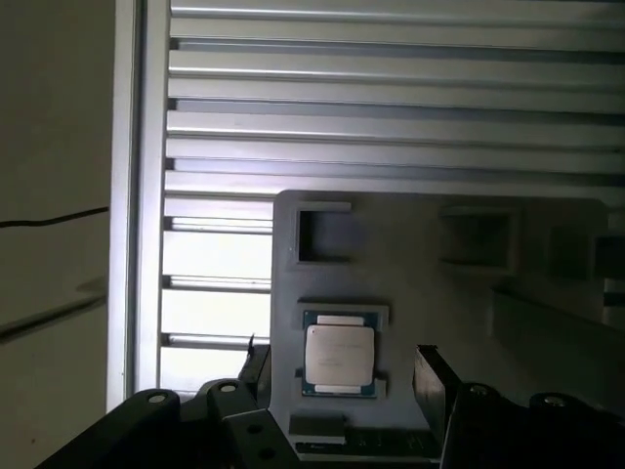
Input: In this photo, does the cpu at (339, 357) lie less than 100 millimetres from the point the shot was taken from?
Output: No.
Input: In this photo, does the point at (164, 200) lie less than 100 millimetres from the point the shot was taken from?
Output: No.
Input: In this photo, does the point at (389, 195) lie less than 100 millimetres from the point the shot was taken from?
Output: No.
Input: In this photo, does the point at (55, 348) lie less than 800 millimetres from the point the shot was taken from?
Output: No.
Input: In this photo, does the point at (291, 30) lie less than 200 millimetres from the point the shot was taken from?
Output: No.
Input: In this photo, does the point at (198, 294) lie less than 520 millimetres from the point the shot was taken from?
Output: Yes.
